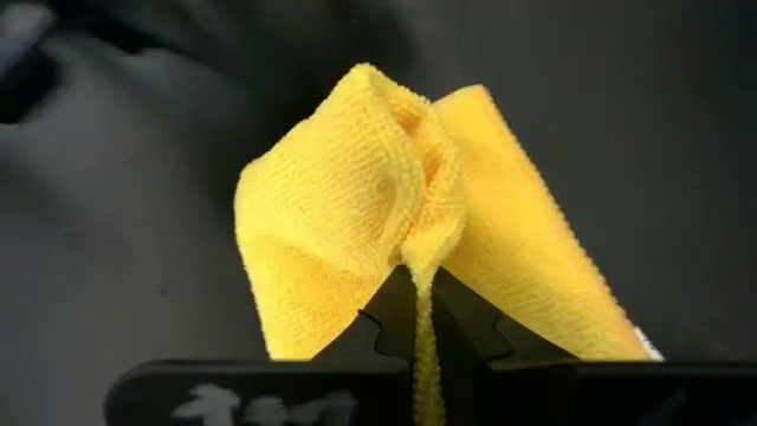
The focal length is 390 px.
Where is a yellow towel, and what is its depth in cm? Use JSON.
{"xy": [398, 182], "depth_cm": 10.2}
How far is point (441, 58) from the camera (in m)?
0.162
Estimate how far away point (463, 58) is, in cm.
15.9
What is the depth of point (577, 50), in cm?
14.4
